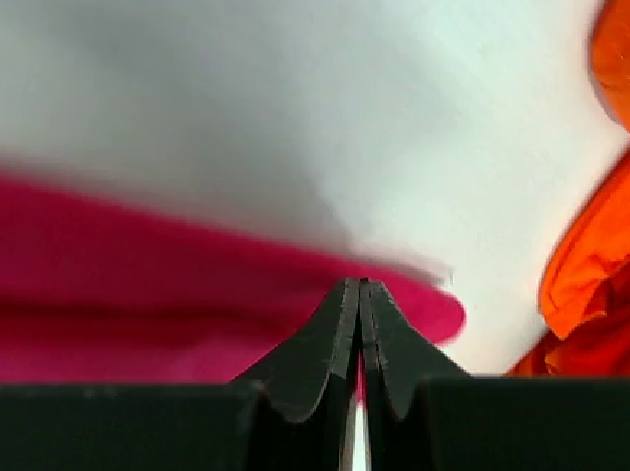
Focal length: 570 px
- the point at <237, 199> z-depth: 125 millimeters.
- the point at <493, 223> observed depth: 203 millimeters.
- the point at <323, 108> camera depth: 119 millimeters.
